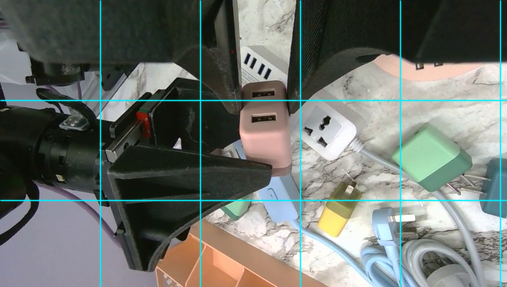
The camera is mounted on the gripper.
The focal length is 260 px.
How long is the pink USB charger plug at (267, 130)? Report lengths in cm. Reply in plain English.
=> The longest visible dimension of the pink USB charger plug at (267, 130) is 5 cm.
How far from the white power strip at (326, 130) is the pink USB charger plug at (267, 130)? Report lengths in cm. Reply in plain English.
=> As the crow flies, the pink USB charger plug at (267, 130) to the white power strip at (326, 130) is 15 cm.
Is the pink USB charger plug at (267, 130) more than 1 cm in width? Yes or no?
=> yes
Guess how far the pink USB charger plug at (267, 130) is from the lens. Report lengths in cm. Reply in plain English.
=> In camera coordinates, the pink USB charger plug at (267, 130) has a depth of 13 cm.
